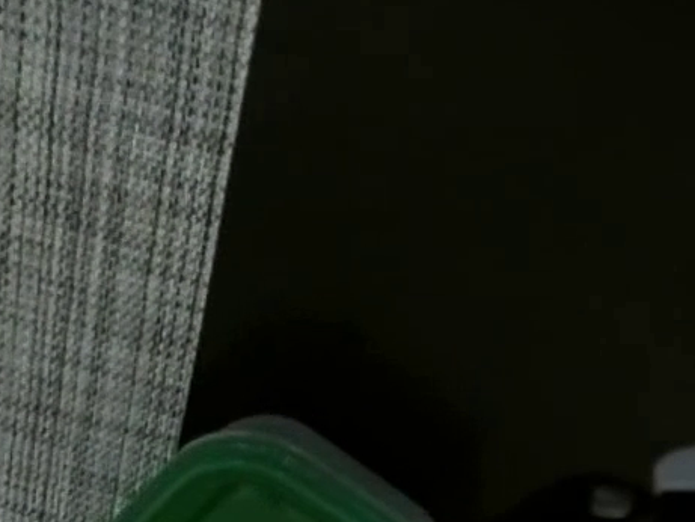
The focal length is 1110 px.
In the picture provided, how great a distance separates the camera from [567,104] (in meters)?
0.267

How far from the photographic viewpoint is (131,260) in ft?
1.039

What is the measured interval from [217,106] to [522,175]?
77 mm

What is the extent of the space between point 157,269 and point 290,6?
0.085 m

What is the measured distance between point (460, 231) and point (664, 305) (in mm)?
58

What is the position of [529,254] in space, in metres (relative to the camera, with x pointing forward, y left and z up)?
(0.289, -0.048, 0.002)

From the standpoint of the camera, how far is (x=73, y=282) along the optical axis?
32.5 cm

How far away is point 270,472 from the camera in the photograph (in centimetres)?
29.7

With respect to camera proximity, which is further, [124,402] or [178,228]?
[124,402]

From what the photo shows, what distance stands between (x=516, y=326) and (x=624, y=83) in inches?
2.96

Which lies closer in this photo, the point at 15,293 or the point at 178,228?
the point at 178,228

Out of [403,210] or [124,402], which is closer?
[403,210]

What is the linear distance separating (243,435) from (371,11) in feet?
0.374

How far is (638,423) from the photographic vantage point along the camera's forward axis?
1.006 feet

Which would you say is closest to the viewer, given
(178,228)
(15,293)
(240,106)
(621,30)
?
(621,30)

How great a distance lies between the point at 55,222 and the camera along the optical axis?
1.038 ft

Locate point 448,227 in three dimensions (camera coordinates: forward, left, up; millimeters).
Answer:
(291, -27, 9)

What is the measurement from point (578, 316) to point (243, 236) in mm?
91

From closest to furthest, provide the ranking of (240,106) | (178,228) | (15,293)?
(240,106), (178,228), (15,293)

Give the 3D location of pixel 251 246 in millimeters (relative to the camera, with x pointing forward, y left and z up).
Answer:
(307, 24, 4)

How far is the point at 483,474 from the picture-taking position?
328 millimetres

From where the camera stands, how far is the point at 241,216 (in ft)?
0.996

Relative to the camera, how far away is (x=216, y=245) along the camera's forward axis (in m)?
0.309
